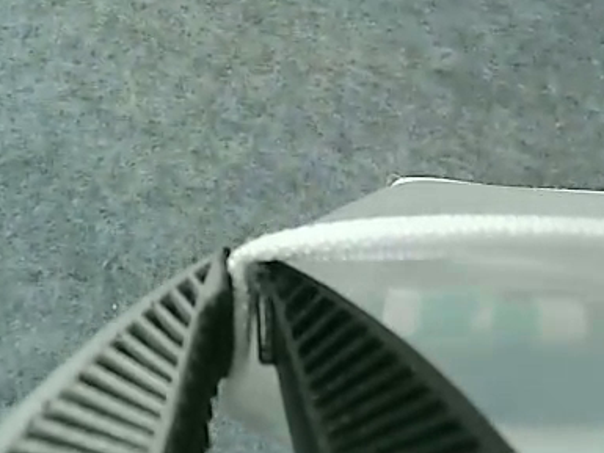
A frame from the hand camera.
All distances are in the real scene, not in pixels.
d(point (83, 229), point (320, 68)):
13.4 cm
depth at point (83, 229):
30.7 cm
point (433, 72) observed depth:
34.6 cm
closer: point (557, 41) or point (32, 260):
point (32, 260)
Euclidean distance point (32, 260) to point (309, 196):
12.1 cm
